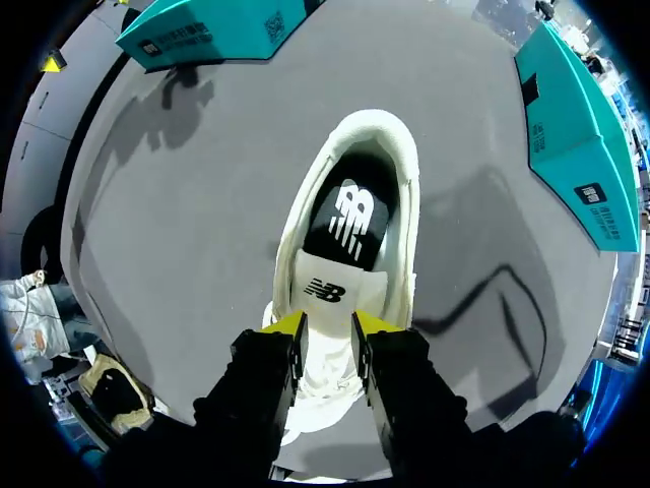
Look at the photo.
(1) farther from camera: the surface at <178, 284> or the dark insole near <349, 220>?
Solution: surface at <178, 284>
(2) Estimate the camera's range to the surface at <410, 92>. In centimetres, please.
Solution: 20.9
(3) how far the dark insole near <349, 220> from the surface at <473, 326>
In centimetres, please.
Solution: 20.1
(4) From the camera, how far is the surface at <486, 231>? In centimetres, please.
Solution: 20.0
(5) Depth to the surface at <194, 306>, please. In centimetres, please.
Solution: 21.6
(6) Checking: how far is the surface at <473, 326> from my camera right now? In centimetres, please.
Solution: 19.8
(7) Not the pixel distance, the real one: how far is the surface at <194, 306> from the surface at <214, 341>? In centimetres, please.
Solution: 4.9
